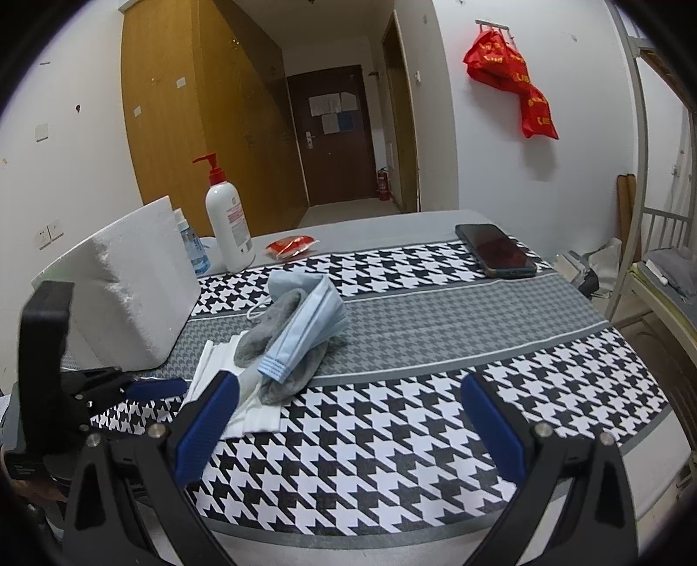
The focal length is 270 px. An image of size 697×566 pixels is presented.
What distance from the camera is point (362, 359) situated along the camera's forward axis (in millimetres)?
221

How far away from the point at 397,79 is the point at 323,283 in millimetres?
2760

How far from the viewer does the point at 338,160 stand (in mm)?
3446

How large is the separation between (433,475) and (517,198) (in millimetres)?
1489

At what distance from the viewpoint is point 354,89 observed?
2.853 meters

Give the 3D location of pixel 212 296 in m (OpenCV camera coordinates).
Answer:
(-0.201, 0.000, 0.357)

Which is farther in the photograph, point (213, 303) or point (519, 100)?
point (519, 100)

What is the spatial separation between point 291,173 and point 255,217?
4.705ft

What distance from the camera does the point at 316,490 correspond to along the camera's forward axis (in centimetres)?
13.1

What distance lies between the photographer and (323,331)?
8.24 inches

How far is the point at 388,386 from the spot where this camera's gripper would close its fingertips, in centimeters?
7.7

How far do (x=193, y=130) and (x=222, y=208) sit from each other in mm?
1242

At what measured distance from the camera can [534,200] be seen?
115.9cm

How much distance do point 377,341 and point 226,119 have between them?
180.7 cm

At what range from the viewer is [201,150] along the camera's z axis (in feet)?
3.733

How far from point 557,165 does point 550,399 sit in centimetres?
157.8

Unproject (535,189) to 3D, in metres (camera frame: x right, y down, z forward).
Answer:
(1.031, -0.591, 1.123)

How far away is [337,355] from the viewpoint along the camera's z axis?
0.230 m

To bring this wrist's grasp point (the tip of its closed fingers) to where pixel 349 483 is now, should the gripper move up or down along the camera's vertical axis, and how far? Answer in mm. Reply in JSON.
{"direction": "down", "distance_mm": 77}

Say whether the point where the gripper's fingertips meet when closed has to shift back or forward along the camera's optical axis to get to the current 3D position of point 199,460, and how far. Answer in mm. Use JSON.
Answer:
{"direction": "back", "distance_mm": 63}

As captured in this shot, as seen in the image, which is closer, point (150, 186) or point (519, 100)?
point (519, 100)

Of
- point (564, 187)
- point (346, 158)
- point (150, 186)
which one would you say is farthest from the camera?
point (346, 158)

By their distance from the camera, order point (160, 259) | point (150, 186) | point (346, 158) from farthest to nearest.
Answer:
point (346, 158) > point (150, 186) > point (160, 259)

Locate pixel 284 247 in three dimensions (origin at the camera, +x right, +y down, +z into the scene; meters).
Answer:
(-0.102, -0.077, 0.407)

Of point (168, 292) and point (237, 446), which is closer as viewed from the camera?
point (237, 446)

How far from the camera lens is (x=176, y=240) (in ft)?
1.011

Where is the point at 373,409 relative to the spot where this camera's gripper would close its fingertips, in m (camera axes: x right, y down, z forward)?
(0.016, 0.044, 0.050)
